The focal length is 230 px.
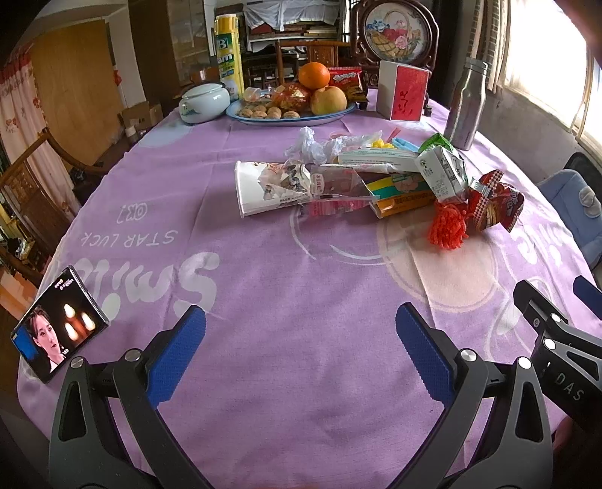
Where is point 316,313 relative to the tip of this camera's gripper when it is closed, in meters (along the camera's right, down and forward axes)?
(0.012, 0.023, 0.048)

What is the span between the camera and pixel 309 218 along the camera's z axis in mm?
249

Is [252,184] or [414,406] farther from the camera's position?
[252,184]

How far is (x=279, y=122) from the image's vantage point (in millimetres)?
401

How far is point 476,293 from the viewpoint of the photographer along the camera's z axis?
0.582 feet

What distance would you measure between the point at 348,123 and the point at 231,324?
0.439 m

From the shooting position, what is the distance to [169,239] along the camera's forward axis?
236mm

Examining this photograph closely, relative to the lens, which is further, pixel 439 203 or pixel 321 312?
pixel 439 203

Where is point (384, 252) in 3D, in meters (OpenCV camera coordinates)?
(0.081, 0.012, 0.216)

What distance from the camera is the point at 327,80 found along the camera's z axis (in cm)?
41.9

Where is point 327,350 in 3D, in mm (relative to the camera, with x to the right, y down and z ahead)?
(19, 82, 159)

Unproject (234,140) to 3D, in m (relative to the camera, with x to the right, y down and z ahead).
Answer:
(-0.125, -0.186, 0.391)

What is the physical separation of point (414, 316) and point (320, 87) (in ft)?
1.633

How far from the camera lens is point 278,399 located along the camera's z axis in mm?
135

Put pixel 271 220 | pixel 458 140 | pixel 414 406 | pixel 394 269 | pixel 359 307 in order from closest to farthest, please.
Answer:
pixel 414 406 < pixel 359 307 < pixel 394 269 < pixel 271 220 < pixel 458 140

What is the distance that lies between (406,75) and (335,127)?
22.1 cm

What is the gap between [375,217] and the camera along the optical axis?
0.248m

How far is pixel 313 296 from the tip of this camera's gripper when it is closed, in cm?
6.1

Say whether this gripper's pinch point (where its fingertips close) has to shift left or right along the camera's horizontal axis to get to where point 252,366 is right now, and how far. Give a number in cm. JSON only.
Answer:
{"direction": "left", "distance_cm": 3.6}

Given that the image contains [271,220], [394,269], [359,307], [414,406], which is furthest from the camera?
[271,220]

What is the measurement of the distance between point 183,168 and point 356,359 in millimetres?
369

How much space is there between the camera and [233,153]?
35.8cm

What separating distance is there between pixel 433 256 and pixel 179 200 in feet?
1.046

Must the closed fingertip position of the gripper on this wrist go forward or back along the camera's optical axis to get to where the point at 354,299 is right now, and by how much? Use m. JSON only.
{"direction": "forward", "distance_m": 0.055}

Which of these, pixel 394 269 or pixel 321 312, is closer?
pixel 321 312

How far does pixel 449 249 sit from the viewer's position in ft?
0.703

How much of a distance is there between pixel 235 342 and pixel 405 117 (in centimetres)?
56.5
